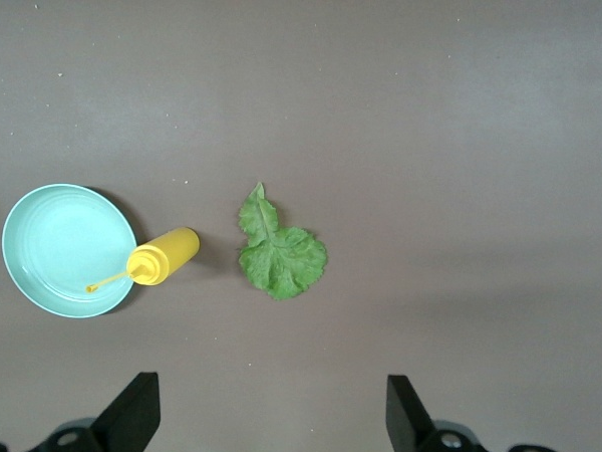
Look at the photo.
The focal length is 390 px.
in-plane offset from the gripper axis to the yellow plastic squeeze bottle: left by 6 in; up by 1 in
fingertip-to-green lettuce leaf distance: 16 in
